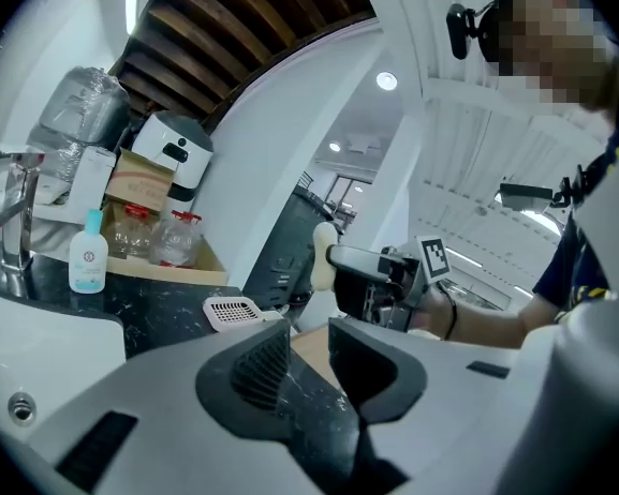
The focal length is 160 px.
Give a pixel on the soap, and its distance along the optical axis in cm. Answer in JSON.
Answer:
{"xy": [321, 257], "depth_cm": 19.1}

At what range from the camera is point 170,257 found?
67.9cm

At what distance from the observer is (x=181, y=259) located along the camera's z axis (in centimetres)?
72.9

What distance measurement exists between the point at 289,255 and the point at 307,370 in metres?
0.85

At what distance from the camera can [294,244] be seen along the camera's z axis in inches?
43.30

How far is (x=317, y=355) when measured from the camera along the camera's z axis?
615 mm

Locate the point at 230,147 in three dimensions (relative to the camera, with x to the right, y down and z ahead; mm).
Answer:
(-614, -767, 1046)

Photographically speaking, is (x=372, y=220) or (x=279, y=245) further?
(x=372, y=220)

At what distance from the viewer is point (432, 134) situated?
145.4 cm

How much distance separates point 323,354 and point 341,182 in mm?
6428

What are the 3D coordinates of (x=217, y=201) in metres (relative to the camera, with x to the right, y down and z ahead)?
(-0.575, -0.280, 0.907)

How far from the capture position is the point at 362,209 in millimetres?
1306

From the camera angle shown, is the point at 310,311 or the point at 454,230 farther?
the point at 454,230

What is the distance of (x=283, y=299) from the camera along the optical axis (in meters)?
1.28

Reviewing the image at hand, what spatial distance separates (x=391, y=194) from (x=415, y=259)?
4.036 feet

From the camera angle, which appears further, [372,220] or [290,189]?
[372,220]

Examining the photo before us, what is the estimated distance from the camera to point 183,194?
0.90 m

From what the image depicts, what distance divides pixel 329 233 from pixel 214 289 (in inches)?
13.60
